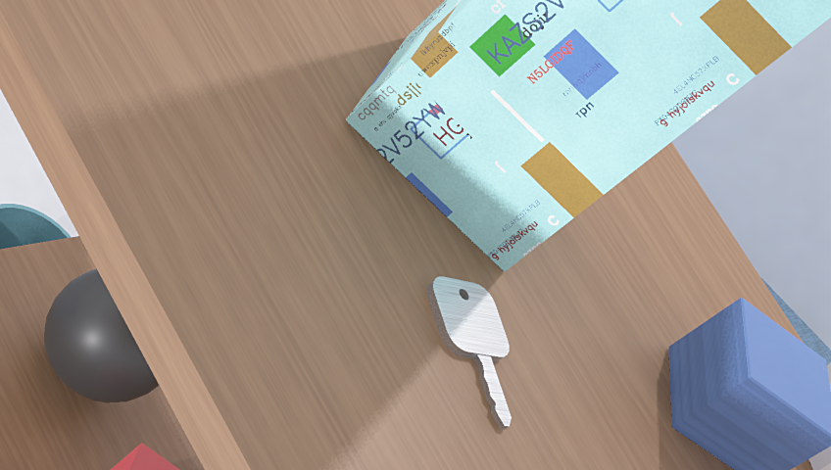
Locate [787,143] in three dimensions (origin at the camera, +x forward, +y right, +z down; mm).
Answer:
(3172, 770, -190)

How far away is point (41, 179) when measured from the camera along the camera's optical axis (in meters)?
1.082

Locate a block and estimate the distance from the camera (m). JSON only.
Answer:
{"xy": [750, 392], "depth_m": 0.486}

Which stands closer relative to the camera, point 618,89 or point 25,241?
point 618,89

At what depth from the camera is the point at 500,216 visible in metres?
0.476

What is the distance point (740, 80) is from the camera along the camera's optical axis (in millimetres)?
430

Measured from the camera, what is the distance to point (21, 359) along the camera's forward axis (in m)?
0.651

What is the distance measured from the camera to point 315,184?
44.7 centimetres

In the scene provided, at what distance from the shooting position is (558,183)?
0.464m

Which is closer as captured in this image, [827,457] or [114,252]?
[114,252]

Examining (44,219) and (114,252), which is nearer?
(114,252)

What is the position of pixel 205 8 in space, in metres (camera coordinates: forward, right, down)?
(0.460, -0.063, -0.068)

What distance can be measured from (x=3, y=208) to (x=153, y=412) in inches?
11.25

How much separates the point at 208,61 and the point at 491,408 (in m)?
0.130

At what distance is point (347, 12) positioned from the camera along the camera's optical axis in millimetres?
512

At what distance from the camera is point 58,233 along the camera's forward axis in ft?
3.088

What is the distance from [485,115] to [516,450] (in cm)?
10.0

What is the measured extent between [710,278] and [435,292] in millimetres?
165
